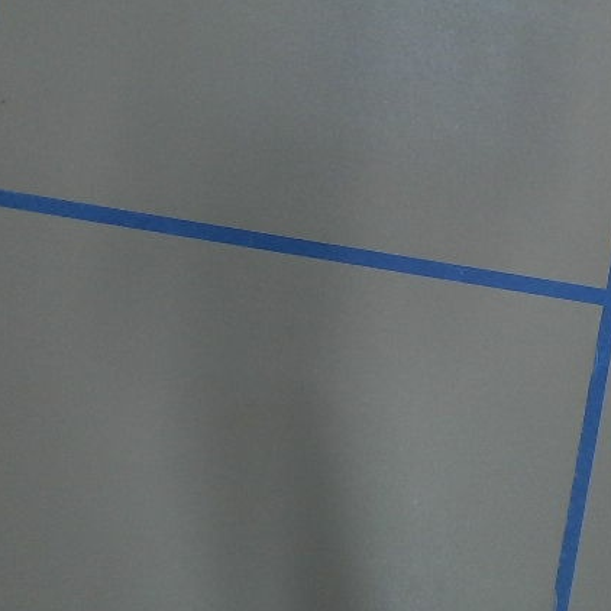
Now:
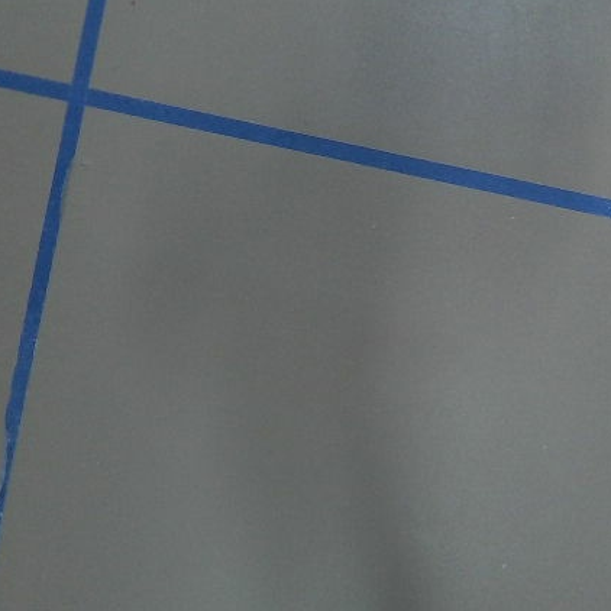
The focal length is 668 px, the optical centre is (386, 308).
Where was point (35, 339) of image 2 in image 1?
out of view
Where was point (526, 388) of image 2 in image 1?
[396, 447]
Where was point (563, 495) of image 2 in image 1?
[438, 547]
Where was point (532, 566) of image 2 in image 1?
out of view
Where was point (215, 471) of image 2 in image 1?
[102, 545]
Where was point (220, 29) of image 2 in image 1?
[88, 124]
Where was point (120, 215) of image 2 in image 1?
out of view
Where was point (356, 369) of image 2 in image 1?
[234, 439]
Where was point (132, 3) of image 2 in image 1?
[3, 102]
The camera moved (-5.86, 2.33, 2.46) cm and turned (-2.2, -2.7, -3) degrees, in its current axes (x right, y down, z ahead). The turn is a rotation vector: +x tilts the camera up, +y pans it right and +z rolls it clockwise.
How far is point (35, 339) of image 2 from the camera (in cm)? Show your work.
In image 1: out of view, so can't triangulate
Estimated depth ≈ 39.1 cm
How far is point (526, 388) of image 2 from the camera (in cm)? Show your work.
In image 1: (396, 447)
Lens distortion: small
With the camera's turn undone = (396, 447) rotated by (2.2, 2.7, 3) degrees = (421, 422)
Disparity in x = 421 - 526 = -105 px
Pixels from centre = 421 - 386 = 35 px
Depth = (focal length · move right - pixels from centre · move ahead) / disparity = (668 · (-5.86) - 35 · 2.46) / (-105) = (-3914.48 - 86.1) / (-105) = -4000.58 / (-105) = 38.1 cm
